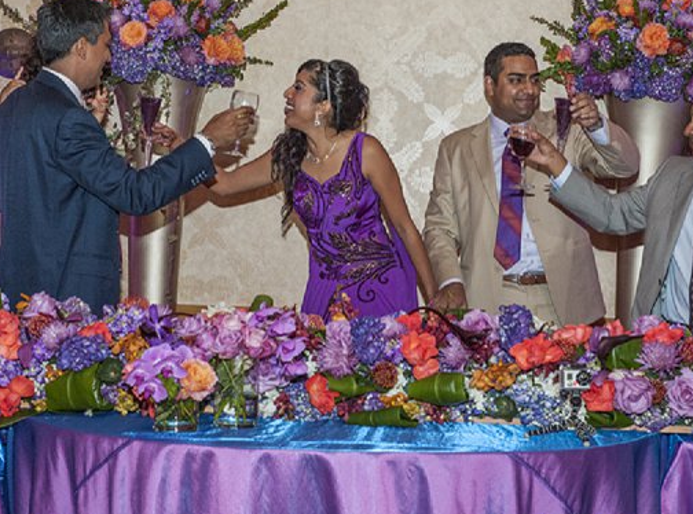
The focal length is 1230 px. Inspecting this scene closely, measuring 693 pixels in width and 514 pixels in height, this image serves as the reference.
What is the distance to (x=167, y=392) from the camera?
8.99 ft

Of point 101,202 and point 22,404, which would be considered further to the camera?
point 101,202

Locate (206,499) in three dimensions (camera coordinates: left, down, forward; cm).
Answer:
(30, 52, 267)

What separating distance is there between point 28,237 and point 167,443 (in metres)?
1.22

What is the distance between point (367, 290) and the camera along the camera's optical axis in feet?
14.9

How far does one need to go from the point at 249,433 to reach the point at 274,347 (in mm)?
204

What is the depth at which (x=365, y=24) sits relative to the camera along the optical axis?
6103 mm

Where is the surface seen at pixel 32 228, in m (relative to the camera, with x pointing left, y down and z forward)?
(0.94, -0.08, 3.67)

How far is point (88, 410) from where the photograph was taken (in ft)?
9.66

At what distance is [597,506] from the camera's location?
2.69 metres

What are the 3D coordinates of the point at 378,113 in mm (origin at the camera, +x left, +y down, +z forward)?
(-160, -713, 6124)

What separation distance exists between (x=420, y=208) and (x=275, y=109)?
0.87 m

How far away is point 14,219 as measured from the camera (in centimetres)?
368

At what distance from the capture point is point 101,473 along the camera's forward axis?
276cm

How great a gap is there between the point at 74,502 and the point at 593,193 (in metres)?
2.11

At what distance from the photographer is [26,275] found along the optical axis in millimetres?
3686

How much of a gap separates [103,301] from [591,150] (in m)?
2.08

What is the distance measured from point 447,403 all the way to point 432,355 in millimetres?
120

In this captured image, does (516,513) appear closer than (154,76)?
Yes

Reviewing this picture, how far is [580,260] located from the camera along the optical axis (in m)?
4.79

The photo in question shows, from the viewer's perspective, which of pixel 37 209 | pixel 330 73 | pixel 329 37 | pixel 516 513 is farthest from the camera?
pixel 329 37

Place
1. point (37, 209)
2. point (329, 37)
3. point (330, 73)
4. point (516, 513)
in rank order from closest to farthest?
point (516, 513) < point (37, 209) < point (330, 73) < point (329, 37)

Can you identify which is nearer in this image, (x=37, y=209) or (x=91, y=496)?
(x=91, y=496)
